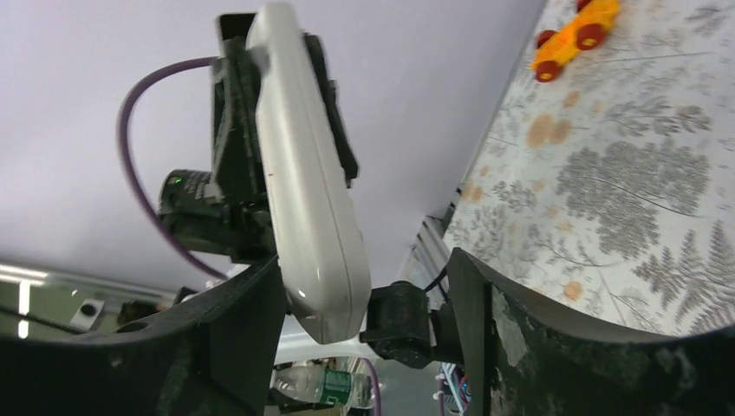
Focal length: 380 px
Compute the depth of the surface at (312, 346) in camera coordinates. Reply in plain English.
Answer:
From where the picture was taken, the surface at (312, 346) is about 45.1 centimetres away.
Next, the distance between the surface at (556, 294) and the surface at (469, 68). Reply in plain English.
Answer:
Taking depth into account, the surface at (556, 294) and the surface at (469, 68) are 42.8 centimetres apart.
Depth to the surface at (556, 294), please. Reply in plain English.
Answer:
The surface at (556, 294) has a depth from the camera of 37.9 centimetres.
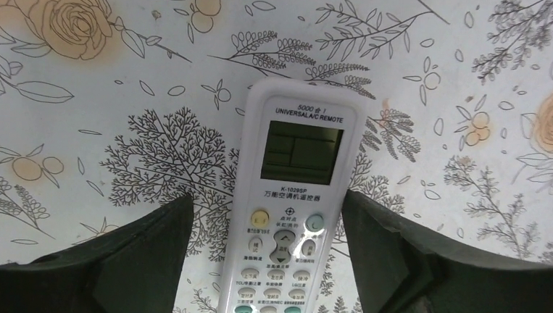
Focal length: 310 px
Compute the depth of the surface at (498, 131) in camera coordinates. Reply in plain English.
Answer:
From where the picture was taken, the surface at (498, 131) is about 16.3 centimetres away.
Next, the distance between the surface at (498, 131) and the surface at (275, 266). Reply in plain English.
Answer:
Taking depth into account, the surface at (498, 131) and the surface at (275, 266) are 13.7 centimetres apart.
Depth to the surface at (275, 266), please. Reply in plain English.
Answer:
The surface at (275, 266) has a depth from the camera of 16.3 centimetres.
